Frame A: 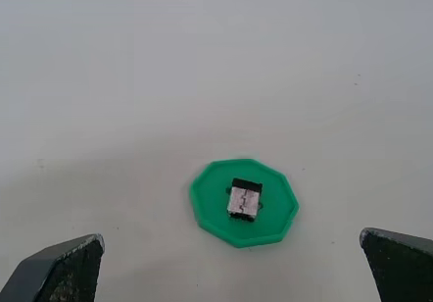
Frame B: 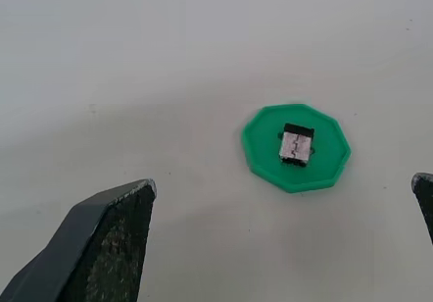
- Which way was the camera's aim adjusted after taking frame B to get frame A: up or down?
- up
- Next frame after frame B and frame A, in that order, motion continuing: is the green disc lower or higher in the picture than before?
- lower
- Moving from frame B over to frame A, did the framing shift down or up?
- up
